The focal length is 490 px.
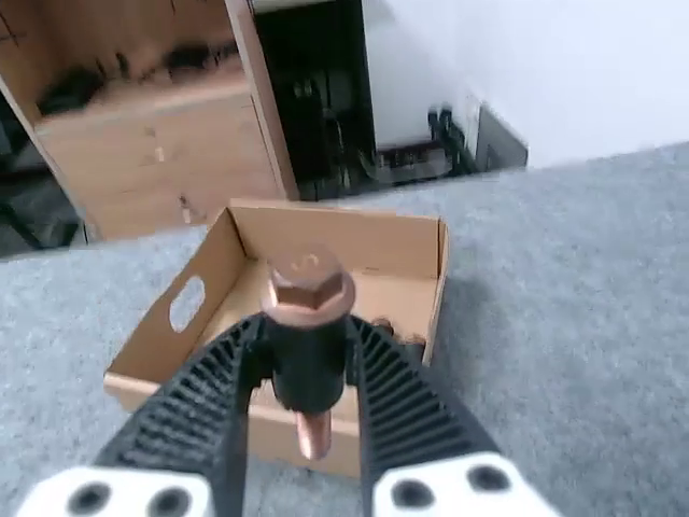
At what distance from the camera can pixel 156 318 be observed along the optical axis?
0.346m

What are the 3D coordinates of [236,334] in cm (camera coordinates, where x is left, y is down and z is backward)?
(2.5, 2.0, -12.0)

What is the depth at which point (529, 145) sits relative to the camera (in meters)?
1.046

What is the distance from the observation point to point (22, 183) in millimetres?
1923

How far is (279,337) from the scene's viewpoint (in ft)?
0.381

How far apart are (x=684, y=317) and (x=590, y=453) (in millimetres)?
123

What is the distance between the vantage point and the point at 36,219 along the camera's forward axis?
176.1cm

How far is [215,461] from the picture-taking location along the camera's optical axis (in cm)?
8.3

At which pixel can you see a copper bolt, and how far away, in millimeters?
[309, 292], 110 millimeters

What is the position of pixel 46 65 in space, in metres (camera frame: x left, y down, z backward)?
(0.728, -0.469, -1.228)

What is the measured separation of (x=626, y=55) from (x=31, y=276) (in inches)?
32.19

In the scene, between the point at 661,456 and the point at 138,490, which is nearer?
the point at 138,490

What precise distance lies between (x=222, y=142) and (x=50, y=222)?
3.014 ft

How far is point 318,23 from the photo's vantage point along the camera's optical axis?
1.273 meters

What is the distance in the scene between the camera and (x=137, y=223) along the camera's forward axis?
1.318 m

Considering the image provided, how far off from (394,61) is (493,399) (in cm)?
126.1

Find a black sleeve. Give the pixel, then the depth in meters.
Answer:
(307, 372), 0.122 meters

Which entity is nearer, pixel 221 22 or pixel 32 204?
pixel 221 22

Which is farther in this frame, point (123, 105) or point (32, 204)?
point (32, 204)
